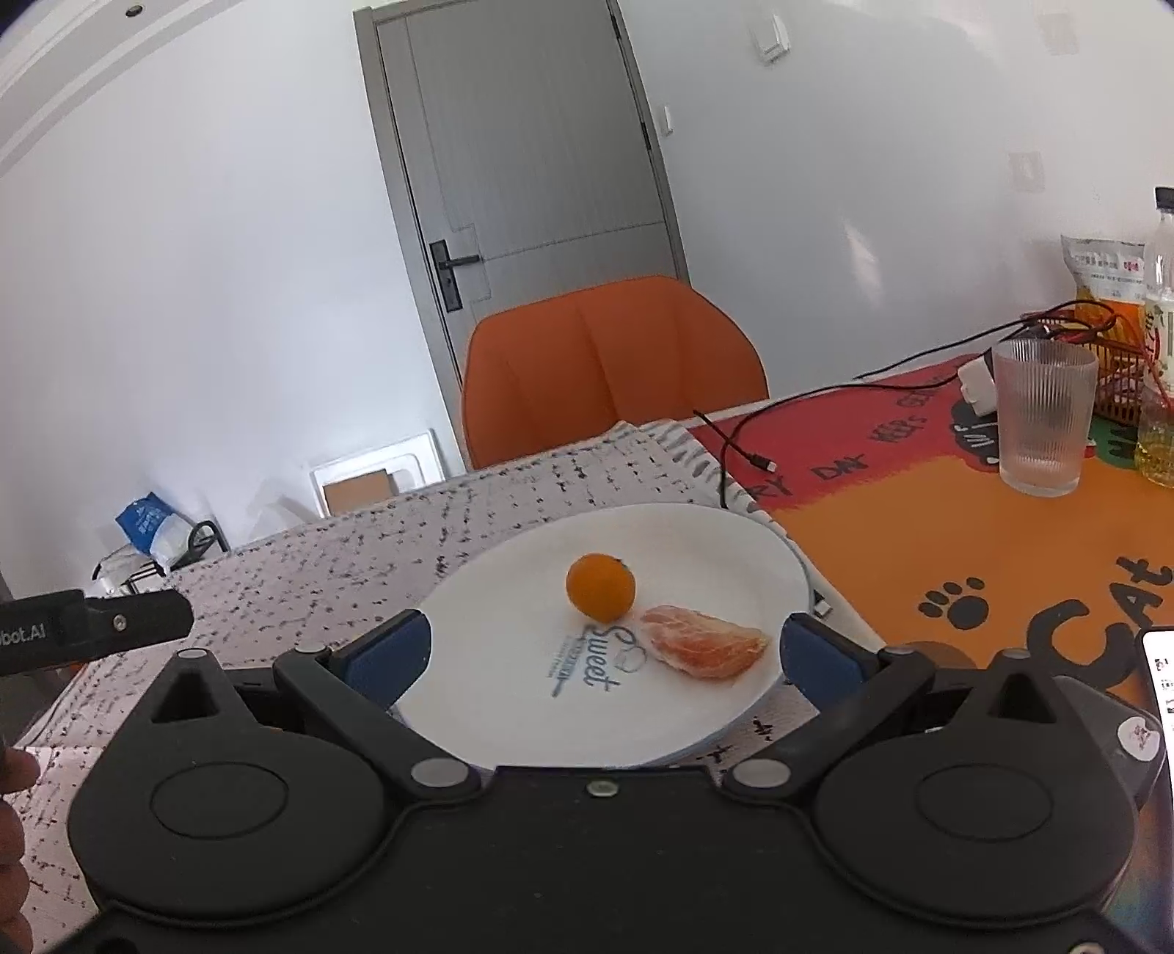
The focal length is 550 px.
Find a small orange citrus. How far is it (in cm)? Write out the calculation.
Pixel: (601, 588)
Opposite edges: (575, 562), (626, 612)
Size in the image = √((626 − 575)² + (612 − 562)²) = 71 px
Real size ≈ 3.8 cm
Distance from the camera = focal length × real size / size in the image = 550 × 3.8 / 71 = 29.4 cm
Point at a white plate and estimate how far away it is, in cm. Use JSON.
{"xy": [519, 684], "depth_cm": 25.9}
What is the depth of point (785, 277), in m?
1.138
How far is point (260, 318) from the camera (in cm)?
148.7
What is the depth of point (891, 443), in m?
0.435
